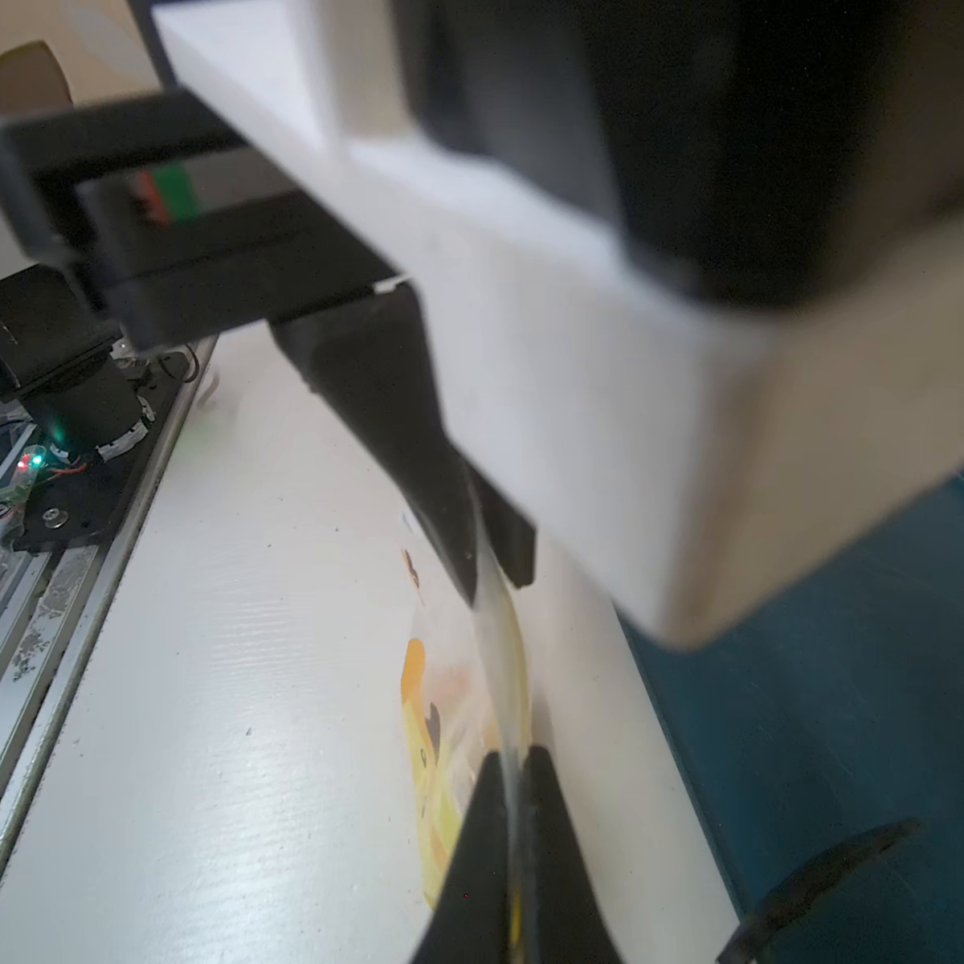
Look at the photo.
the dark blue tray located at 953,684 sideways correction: Right by 22 centimetres
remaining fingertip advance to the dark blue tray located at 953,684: 14 centimetres
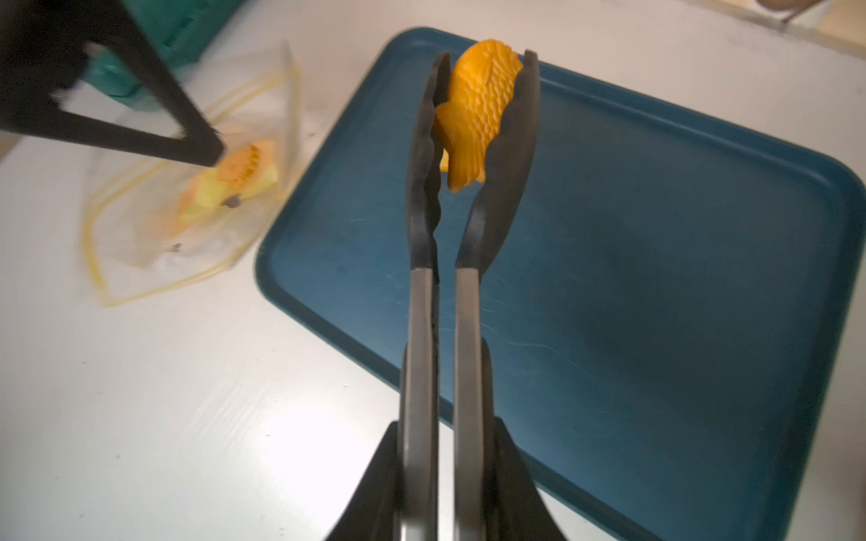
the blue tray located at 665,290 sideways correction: Right by 15 centimetres
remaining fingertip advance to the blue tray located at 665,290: 12 centimetres
